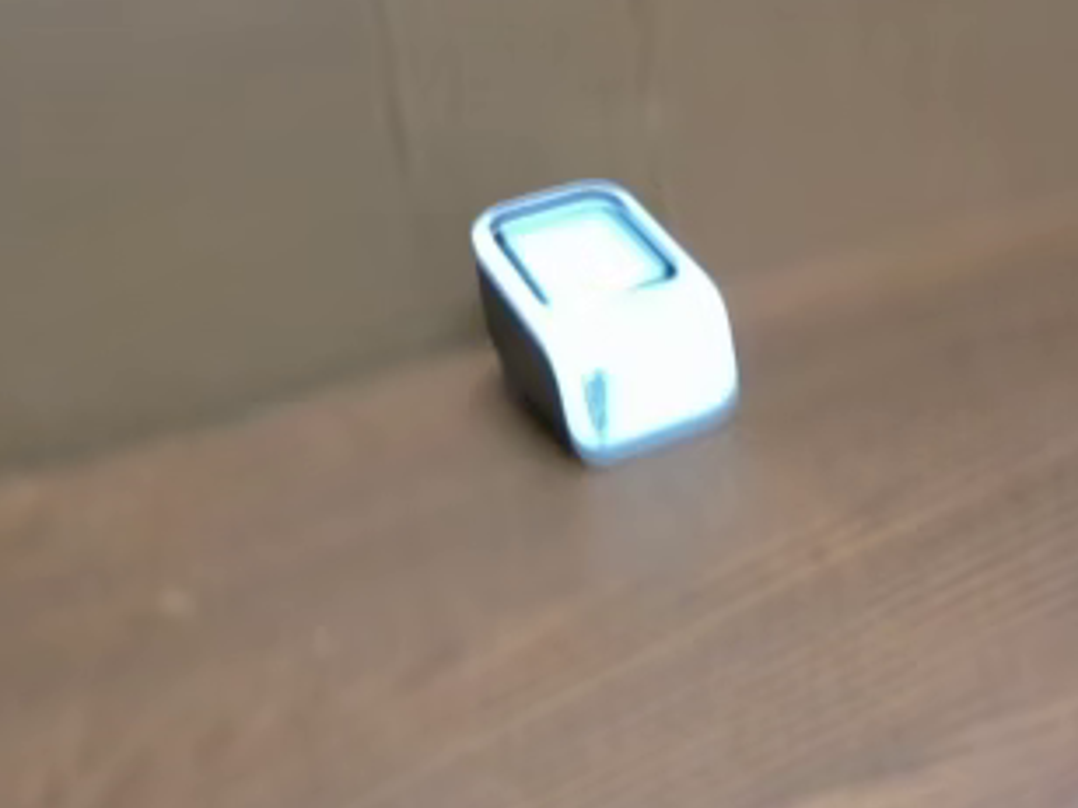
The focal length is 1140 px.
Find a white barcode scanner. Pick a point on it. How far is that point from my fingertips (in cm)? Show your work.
Where the fingertips would meet: pixel (464, 766), depth ≈ 9.5 cm
White barcode scanner: pixel (603, 309), depth ≈ 52.2 cm
Forward = object depth − fingertip depth = 52.2 − 9.5 = 42.7 cm
Right of the fingertips ≈ 6.0 cm
Down from the fingertips ≈ -5.9 cm
Distance = √(forward² + right² + down²) = √(42.7² + 6.0² + (-5.9)²) = 43.5 cm
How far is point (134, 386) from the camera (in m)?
0.64
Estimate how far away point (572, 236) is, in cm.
56.5
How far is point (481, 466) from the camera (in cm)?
53.9
